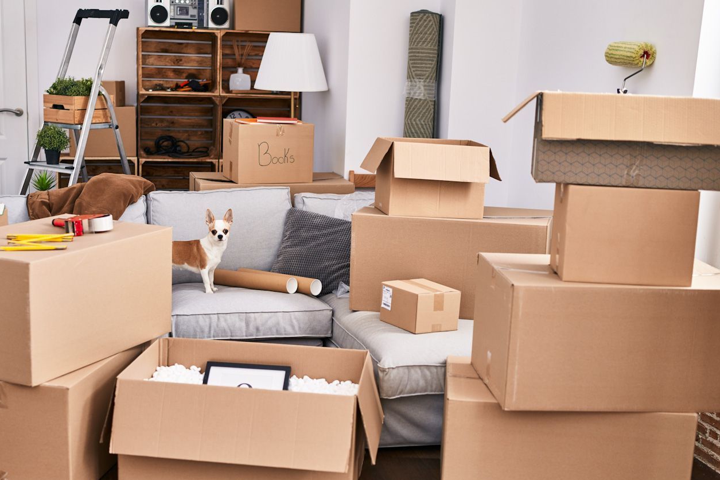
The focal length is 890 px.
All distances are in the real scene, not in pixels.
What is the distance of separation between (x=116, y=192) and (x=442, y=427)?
5.59ft

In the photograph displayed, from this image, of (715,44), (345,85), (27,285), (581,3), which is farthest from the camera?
(345,85)

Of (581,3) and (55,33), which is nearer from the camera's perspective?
(581,3)

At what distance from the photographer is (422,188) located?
10.7ft

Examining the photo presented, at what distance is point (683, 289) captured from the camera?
2.36 meters

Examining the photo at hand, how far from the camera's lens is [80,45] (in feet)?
18.7

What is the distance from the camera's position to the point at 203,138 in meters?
6.07

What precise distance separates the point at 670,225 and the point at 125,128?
402cm

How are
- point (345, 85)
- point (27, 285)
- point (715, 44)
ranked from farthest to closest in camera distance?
point (345, 85) > point (715, 44) > point (27, 285)

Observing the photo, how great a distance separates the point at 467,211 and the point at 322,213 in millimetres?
845

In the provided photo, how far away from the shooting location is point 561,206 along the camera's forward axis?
240 centimetres

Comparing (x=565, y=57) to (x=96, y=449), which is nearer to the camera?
(x=96, y=449)

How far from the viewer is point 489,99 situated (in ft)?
15.3

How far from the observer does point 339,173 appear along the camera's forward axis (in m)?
5.09

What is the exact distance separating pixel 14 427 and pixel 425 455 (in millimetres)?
1352

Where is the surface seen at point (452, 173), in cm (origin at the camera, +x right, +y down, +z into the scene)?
(33, -23, 319)

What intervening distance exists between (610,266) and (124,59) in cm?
429

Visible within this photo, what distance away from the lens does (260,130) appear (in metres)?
4.38

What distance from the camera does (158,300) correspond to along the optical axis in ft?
9.56

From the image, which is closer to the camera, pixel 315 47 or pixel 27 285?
pixel 27 285

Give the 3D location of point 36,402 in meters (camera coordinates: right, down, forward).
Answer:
(-0.92, 0.46, 2.48)

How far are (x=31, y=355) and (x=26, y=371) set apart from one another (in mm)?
56

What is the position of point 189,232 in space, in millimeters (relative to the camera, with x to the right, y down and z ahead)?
(-730, -33, 3767)
